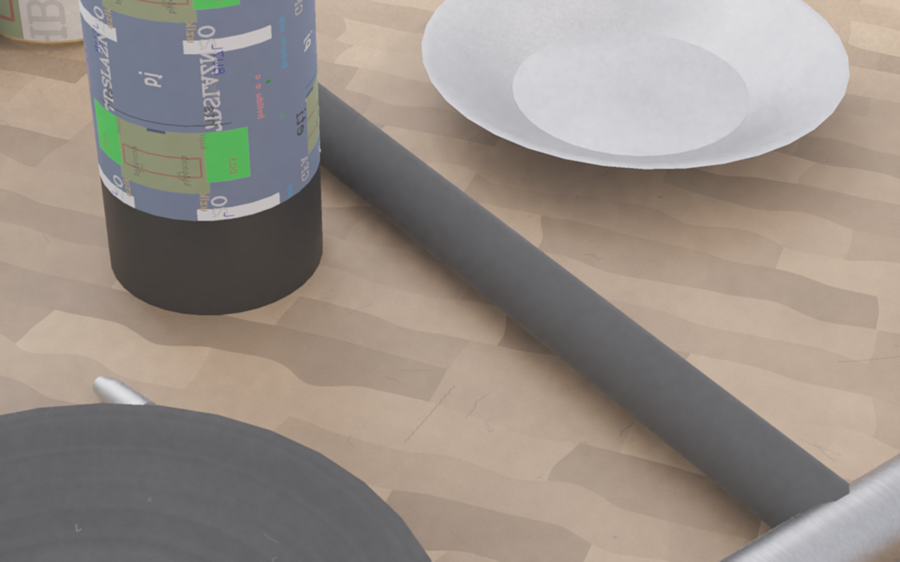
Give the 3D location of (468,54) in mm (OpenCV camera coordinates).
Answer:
(8, -92, 749)

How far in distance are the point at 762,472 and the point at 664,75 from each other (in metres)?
0.255

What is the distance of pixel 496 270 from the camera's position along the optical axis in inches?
24.51

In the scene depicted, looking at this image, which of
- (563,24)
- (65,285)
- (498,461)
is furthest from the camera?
(563,24)

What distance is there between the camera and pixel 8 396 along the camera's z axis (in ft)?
1.966

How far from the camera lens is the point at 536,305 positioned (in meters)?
0.609

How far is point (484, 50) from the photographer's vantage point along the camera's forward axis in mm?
757

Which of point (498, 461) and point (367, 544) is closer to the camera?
point (367, 544)

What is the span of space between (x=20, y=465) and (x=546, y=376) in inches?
6.78

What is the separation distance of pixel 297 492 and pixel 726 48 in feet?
1.054

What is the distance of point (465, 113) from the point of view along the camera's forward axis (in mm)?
697

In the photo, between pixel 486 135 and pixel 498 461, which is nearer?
pixel 498 461

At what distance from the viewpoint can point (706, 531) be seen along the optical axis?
1.822 feet

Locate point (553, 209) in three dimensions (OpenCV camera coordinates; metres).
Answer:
(0.038, -0.026, 0.687)

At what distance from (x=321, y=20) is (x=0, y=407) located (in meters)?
0.269

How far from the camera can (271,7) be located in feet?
1.882

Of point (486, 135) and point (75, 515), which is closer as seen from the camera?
point (75, 515)

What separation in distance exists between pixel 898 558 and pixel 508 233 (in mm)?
176

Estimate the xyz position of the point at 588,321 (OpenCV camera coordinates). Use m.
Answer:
(0.045, 0.013, 0.596)

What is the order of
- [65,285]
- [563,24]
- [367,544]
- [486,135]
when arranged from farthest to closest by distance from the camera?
[563,24]
[486,135]
[65,285]
[367,544]

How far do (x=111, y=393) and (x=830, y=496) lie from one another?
0.740ft

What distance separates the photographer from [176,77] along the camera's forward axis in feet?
1.891

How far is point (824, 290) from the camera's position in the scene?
651 millimetres
